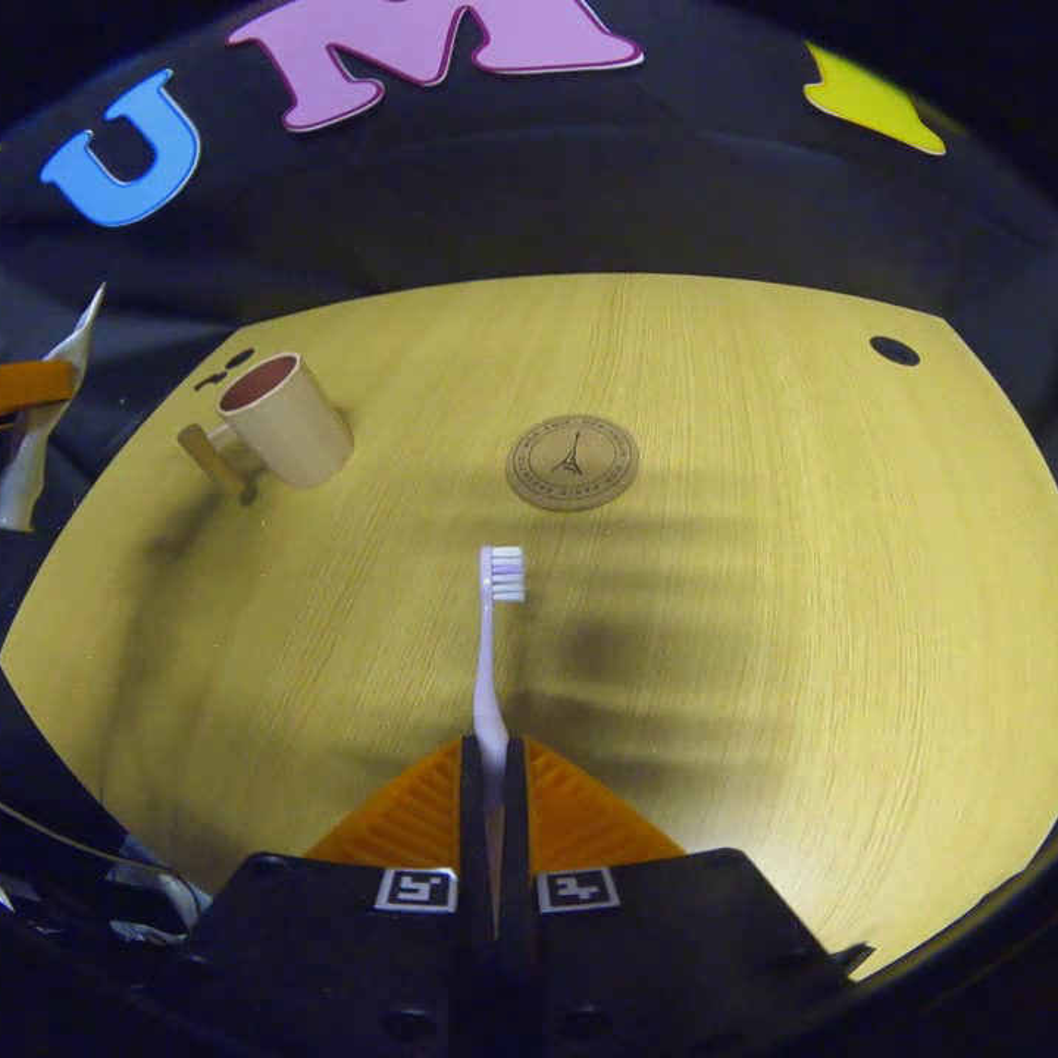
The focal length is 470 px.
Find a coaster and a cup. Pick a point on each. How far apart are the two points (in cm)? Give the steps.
Coaster: at (572, 462), depth ~ 32.1 cm
Cup: at (284, 419), depth ~ 32.7 cm
Difference across the image ~ 21.6 cm
Depth difference = 32.7 - 32.1 = 0.6 cm
Distance = sqrt(difference across the image**2 + depth difference**2) = sqrt(21.6**2 + 0.6**2) = 21.6 cm
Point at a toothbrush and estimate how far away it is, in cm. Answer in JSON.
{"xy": [487, 703], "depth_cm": 14.9}
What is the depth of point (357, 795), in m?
0.223
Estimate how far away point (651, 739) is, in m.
0.202
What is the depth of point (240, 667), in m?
0.295
